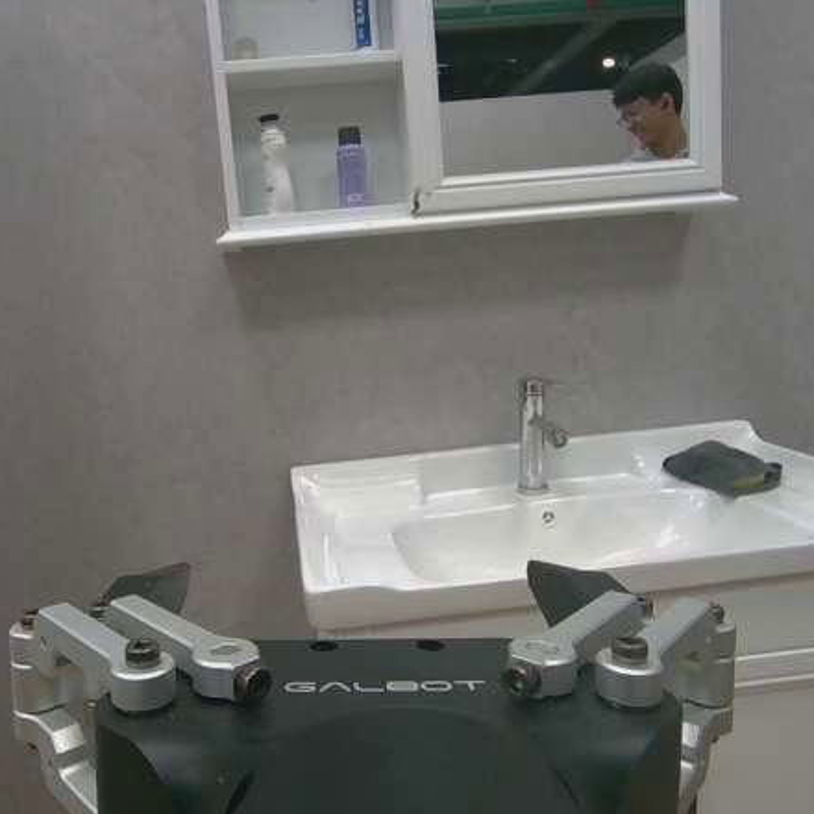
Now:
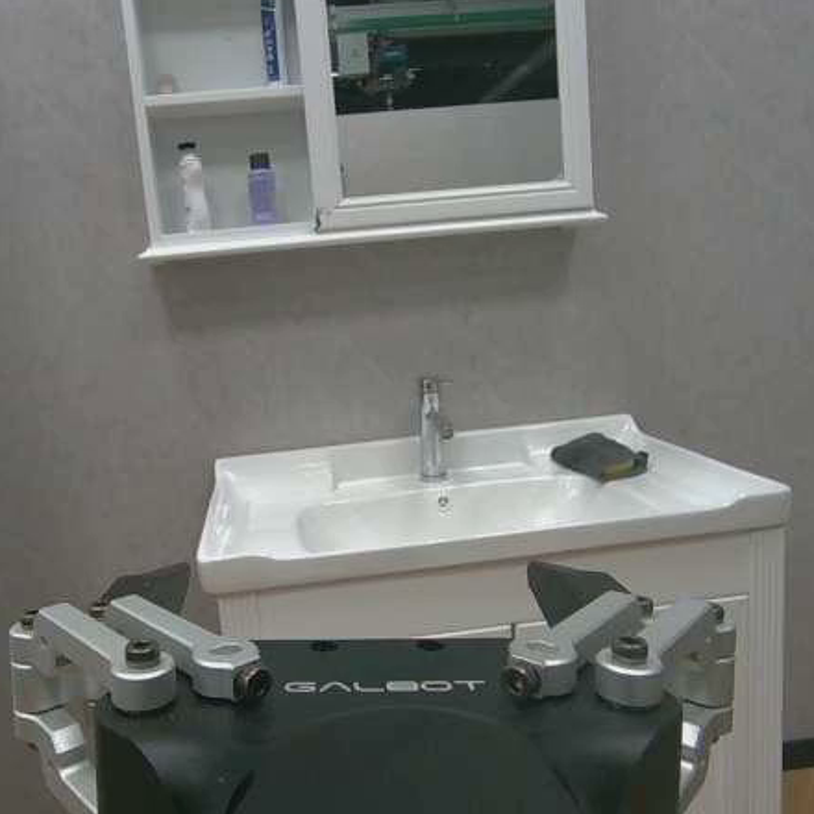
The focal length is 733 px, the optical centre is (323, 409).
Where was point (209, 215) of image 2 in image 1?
[294, 196]
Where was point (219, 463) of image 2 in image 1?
[295, 472]
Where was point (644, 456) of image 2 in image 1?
[777, 467]
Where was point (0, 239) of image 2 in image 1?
[59, 223]
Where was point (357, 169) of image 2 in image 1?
[460, 145]
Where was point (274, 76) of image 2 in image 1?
[365, 41]
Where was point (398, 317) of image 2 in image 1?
[495, 311]
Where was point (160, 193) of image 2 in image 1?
[238, 171]
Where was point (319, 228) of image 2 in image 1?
[416, 211]
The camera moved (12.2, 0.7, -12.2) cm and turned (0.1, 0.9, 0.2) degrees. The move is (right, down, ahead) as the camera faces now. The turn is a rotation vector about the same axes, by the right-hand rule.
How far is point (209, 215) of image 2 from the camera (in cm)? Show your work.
In image 1: (294, 196)
Lens distortion: small
With the camera's turn undone = (294, 196) rotated by (-0.1, -0.9, -0.2) degrees = (282, 197)
Shift in x = 282 - 209 = 73 px
Pixels from centre = 282 - 323 = -41 px
Depth = (focal length * move right - pixels from centre * move ahead) / shift = (733 * 12.2 - (-41) * (-12.2)) / 73 = (8942.6 - 500.2) / 73 = 8442.4 / 73 = 115.6 cm
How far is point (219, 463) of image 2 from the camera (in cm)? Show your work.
In image 1: (295, 472)
Lens distortion: small
With the camera's turn undone = (295, 472) rotated by (-0.1, -0.9, -0.2) degrees = (284, 473)
Shift in x = 284 - 219 = 65 px
Pixels from centre = 284 - 323 = -39 px
Depth = (focal length * move right - pixels from centre * move ahead) / shift = (733 * 12.2 - (-39) * (-12.2)) / 65 = (8942.6 - 475.8) / 65 = 8466.8 / 65 = 130.3 cm
